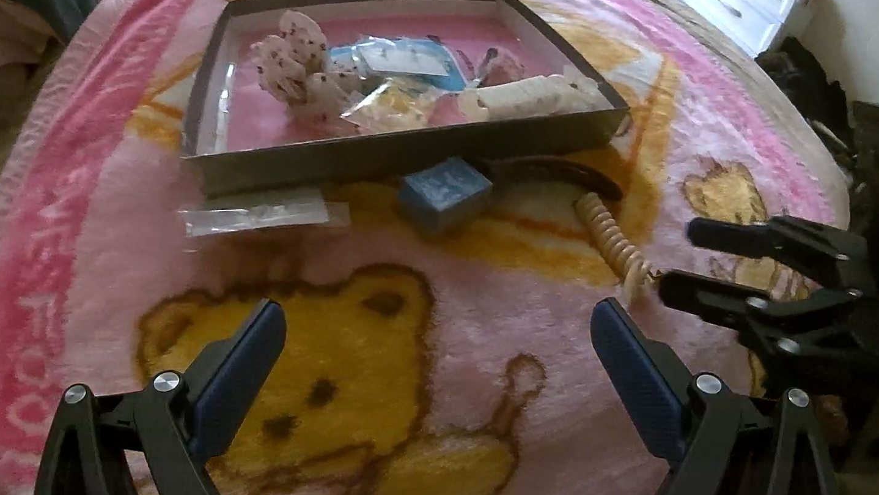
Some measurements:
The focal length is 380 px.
Suppose the picture is shown in a mirror. Does the spotted bow then appear on the left? Answer: no
If paint floods the photo upward from the bottom, does the spotted bow stay clear of it longer than the cream spiral hair clip at column 611, row 243? Answer: yes
From the camera's view, to catch the spotted bow before it topples sideways into the dark headband, put the support on its left or right side? Answer: right
If the photo is revealed on screen with an upward wipe, which of the spotted bow or the dark headband shows up first? Answer: the dark headband
Going sideways from the right border of the picture to the blue packet at column 400, row 59, would the path cross the cream comb-like clip at column 535, row 96's horizontal position? Answer: yes
